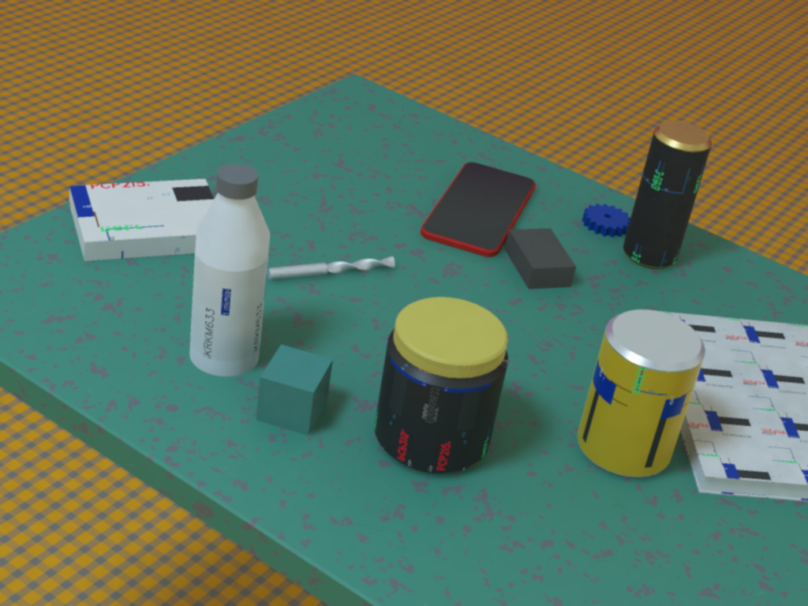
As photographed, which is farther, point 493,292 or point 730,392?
point 493,292

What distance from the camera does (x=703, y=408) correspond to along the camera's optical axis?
42.17 inches

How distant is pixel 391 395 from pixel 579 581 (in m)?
0.19

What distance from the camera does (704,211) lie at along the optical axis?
2.67 m

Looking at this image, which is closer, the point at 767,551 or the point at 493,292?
the point at 767,551

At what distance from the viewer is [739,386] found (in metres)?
1.10

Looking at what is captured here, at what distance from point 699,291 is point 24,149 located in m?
1.63

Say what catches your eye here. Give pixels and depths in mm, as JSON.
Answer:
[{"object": "can", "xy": [640, 392], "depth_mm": 965}, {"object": "block", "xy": [293, 390], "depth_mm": 985}]

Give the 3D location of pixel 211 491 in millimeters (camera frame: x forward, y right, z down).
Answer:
(942, -135, 133)

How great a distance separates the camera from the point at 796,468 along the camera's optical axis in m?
1.02

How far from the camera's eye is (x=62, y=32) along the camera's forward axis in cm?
295.0

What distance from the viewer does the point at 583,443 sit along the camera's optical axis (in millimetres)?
1023

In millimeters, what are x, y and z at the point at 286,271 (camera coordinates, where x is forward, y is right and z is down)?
(1164, -103, -28)

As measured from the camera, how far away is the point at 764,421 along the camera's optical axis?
106.7 centimetres

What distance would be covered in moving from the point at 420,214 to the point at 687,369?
0.41m

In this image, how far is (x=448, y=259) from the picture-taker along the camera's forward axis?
48.54 inches

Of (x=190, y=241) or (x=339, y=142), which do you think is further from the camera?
(x=339, y=142)

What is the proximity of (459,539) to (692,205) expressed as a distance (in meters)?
0.46
